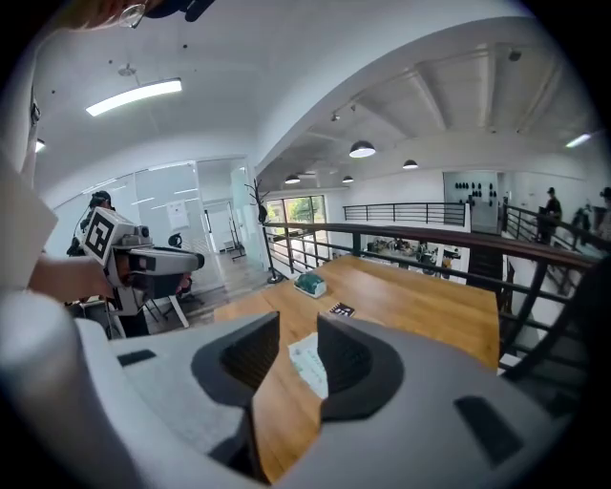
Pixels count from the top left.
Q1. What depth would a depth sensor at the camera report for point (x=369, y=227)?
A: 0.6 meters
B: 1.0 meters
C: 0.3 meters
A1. B: 1.0 meters

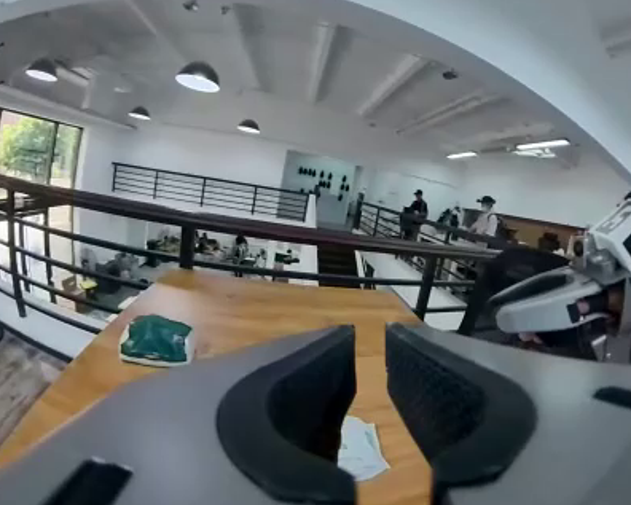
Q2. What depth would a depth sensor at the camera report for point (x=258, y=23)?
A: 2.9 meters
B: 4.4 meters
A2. A: 2.9 meters

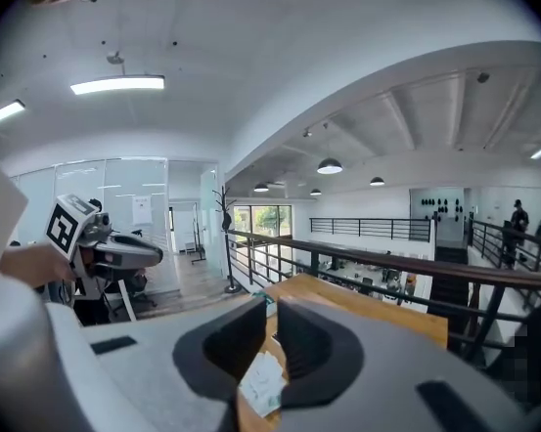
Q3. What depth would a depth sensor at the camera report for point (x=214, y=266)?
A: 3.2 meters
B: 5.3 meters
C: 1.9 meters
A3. A: 3.2 meters

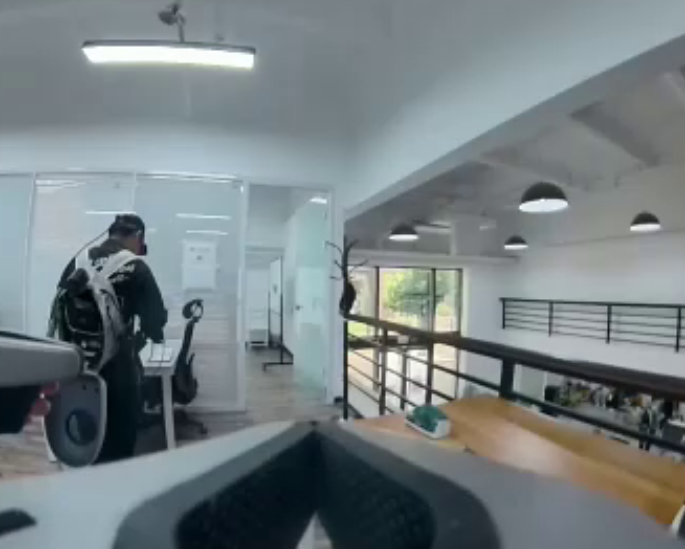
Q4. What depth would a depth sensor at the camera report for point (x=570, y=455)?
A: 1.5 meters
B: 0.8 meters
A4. B: 0.8 meters

